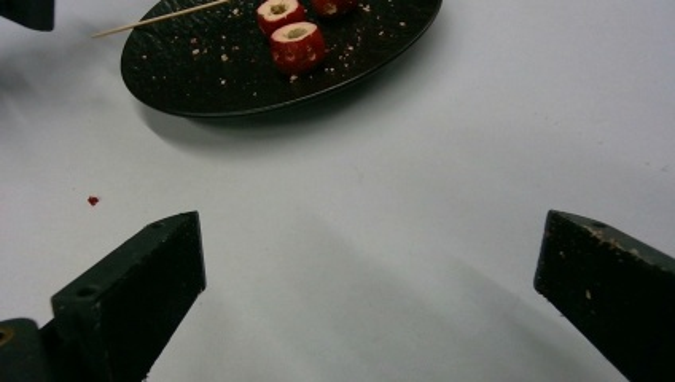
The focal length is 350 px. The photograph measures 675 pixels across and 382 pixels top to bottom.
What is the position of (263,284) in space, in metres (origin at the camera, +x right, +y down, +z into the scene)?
(-0.028, 0.036, 0.133)

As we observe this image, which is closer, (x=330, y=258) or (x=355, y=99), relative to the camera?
(x=330, y=258)

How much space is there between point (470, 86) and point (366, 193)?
0.082m

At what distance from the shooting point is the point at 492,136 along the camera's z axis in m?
0.155

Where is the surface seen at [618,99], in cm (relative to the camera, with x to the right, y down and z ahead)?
(12.6, -4.1, 15.4)

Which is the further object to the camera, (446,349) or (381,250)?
(381,250)

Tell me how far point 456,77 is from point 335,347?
0.478ft

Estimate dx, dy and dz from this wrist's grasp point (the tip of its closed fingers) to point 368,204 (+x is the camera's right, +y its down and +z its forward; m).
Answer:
(0.004, -0.001, 0.033)

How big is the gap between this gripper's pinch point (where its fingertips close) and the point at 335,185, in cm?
4.5

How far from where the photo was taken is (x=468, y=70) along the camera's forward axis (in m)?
0.183

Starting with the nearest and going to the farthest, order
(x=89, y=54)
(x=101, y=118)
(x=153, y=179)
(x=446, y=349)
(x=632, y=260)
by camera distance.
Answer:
1. (x=632, y=260)
2. (x=446, y=349)
3. (x=153, y=179)
4. (x=101, y=118)
5. (x=89, y=54)

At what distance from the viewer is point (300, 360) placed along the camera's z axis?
11.5 centimetres

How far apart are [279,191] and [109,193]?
95 mm

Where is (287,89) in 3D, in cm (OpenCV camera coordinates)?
(-2.5, -5.1, 17.4)

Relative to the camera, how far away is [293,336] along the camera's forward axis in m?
0.120

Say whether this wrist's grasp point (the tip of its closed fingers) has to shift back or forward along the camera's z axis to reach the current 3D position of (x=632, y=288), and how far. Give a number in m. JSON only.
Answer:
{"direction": "back", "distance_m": 0.049}

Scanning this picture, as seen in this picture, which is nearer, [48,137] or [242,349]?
[242,349]

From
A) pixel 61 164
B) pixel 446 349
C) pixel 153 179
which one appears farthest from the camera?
pixel 61 164

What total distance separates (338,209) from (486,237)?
2.32 inches

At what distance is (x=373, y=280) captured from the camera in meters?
0.126

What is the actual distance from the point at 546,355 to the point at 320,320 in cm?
7.1

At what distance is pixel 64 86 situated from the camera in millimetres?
256

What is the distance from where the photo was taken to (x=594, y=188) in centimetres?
13.1

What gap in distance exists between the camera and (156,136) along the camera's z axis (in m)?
0.201

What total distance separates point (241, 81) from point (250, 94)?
22mm

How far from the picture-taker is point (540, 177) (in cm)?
13.8

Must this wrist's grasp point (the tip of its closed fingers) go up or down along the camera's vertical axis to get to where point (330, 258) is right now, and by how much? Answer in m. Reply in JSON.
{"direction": "down", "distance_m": 0.020}
